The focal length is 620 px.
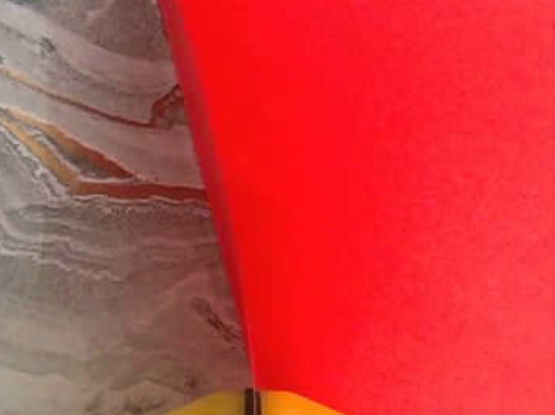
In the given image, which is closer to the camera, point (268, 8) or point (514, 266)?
point (268, 8)

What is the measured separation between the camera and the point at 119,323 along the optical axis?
93 mm

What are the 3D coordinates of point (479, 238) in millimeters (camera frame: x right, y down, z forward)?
(34, 5, 106)

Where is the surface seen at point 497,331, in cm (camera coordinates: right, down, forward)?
(3.9, 2.2, 11.3)

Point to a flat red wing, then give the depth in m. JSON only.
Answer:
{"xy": [425, 179], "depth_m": 0.100}

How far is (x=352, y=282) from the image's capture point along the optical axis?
103mm

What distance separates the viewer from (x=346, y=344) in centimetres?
10.6

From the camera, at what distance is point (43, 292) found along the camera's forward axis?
0.279 feet

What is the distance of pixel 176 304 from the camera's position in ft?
0.326

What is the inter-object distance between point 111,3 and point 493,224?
70 mm

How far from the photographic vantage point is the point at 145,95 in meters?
0.093

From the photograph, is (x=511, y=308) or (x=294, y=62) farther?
(x=511, y=308)

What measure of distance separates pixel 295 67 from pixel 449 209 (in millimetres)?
35

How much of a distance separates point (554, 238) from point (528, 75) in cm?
2.9

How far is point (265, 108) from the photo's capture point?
9.2cm

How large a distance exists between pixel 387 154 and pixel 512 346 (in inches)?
1.78

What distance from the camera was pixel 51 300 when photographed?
86 mm
